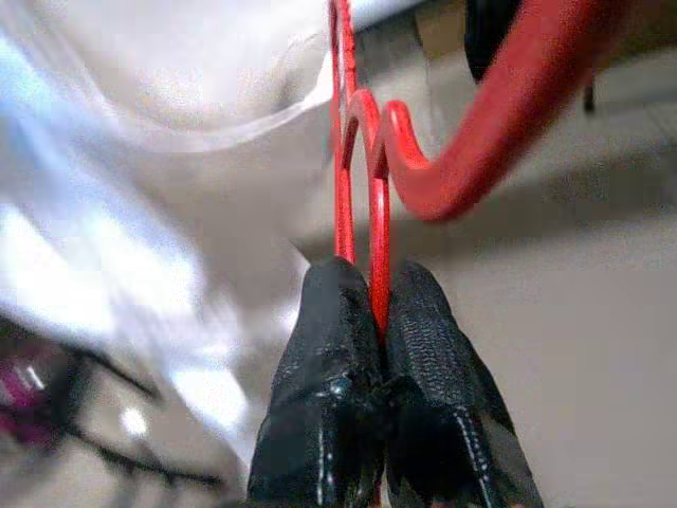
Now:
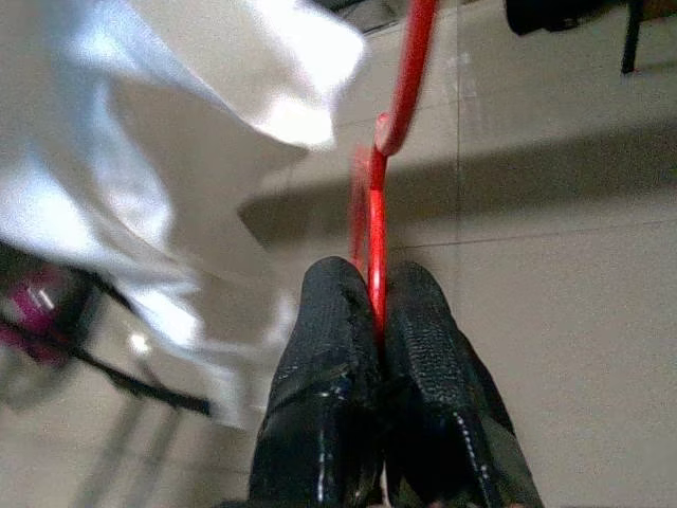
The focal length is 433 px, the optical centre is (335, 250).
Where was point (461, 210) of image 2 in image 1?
[449, 253]
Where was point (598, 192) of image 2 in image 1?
[578, 225]
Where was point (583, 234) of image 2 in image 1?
[569, 267]
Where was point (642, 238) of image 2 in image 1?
[627, 266]
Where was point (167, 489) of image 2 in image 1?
out of view
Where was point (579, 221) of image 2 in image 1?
[564, 255]
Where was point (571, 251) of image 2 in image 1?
[560, 284]
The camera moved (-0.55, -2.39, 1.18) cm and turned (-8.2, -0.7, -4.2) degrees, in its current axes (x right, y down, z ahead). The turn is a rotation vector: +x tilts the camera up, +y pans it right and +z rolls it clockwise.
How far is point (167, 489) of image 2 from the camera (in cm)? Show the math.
In image 1: out of view, so can't triangulate
Depth by eye ≈ 90.5 cm
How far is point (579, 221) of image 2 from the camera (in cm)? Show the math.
In image 1: (564, 255)
Lens distortion: small
With the camera's turn undone = (564, 255) rotated by (8.2, 0.7, 4.2) degrees = (573, 210)
Disparity in y = 210 − 221 = -11 px
Pixels from centre = 210 − 250 = -40 px
Depth = (focal length × move down − pixels from centre × move ahead) / disparity = (433 × (-2.39) − (-40) × 1.18) / (-11) = (-1034.87 − (-47.2)) / (-11) = -987.67 / (-11) = 89.8 cm
